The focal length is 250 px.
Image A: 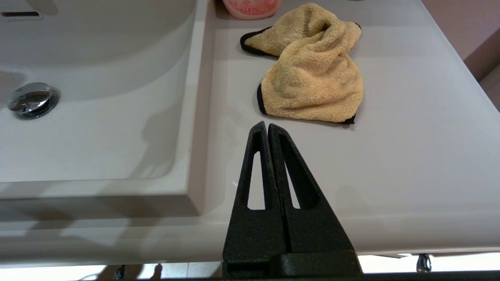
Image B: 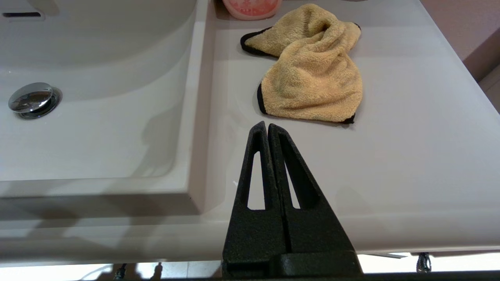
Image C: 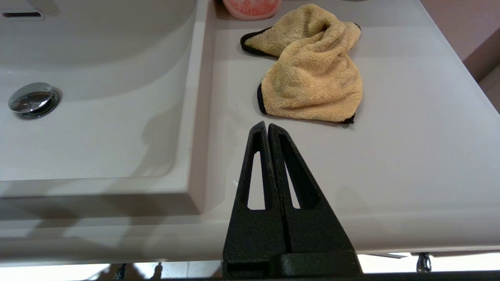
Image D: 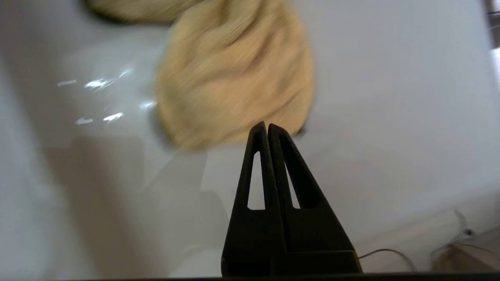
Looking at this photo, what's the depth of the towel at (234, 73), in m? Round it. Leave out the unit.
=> 0.19
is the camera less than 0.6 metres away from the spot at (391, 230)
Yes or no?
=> yes
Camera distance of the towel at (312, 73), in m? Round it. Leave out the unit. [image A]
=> 0.31
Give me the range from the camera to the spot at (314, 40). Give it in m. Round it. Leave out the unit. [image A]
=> 0.31
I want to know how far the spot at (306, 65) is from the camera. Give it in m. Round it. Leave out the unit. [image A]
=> 0.30
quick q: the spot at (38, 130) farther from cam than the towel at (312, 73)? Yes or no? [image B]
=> yes
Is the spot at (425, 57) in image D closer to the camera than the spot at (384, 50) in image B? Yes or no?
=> yes
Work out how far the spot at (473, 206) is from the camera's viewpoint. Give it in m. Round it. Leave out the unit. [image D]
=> 0.24
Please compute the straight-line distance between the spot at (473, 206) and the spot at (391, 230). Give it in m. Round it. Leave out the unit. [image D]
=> 0.08
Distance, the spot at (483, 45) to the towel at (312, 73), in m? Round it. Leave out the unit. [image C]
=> 0.65
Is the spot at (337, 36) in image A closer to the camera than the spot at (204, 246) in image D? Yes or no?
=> no
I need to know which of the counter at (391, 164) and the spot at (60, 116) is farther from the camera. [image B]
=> spot at (60, 116)
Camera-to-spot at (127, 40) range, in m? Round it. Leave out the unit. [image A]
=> 0.42
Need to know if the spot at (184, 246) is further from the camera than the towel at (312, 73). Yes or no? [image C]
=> no
